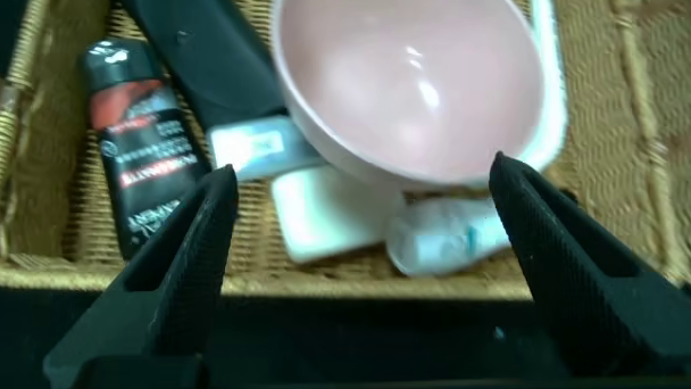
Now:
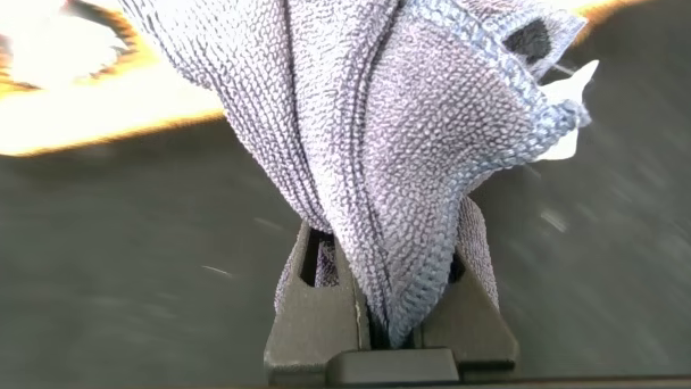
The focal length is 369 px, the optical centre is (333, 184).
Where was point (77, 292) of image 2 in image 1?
out of view
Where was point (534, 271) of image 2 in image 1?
out of view
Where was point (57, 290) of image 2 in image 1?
out of view
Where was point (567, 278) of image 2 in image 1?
out of view
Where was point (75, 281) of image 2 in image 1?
out of view
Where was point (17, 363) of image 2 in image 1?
out of view
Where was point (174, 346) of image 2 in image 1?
out of view
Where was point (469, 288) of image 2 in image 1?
on the gripper
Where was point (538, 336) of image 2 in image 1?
out of view
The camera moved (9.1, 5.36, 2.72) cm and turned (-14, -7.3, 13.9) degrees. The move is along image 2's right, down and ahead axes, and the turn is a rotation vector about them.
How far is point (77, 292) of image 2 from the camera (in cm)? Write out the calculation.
Match in image 1: out of view, so can't triangulate
Depth by eye ≈ 22.5 cm
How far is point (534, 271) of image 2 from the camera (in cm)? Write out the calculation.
Match in image 1: out of view, so can't triangulate
Depth by eye ≈ 22.0 cm
